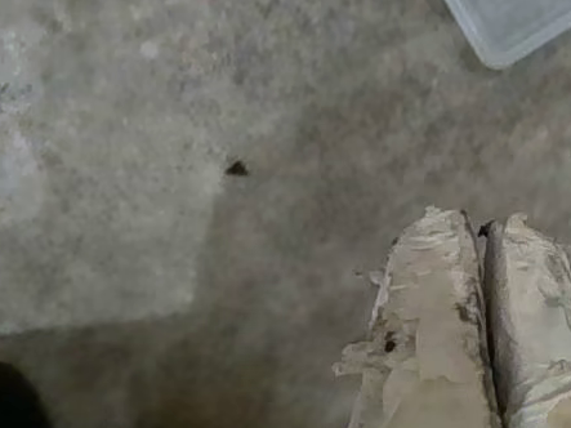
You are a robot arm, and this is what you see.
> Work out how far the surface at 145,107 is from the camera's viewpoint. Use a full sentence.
The depth of the surface at 145,107 is 54.6 cm.
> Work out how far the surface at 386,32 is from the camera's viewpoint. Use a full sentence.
The depth of the surface at 386,32 is 50.9 cm.
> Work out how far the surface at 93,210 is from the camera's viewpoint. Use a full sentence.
The depth of the surface at 93,210 is 56.7 cm.
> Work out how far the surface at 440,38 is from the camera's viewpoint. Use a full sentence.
The depth of the surface at 440,38 is 50.4 cm.
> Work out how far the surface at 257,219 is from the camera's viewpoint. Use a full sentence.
The depth of the surface at 257,219 is 54.8 cm.
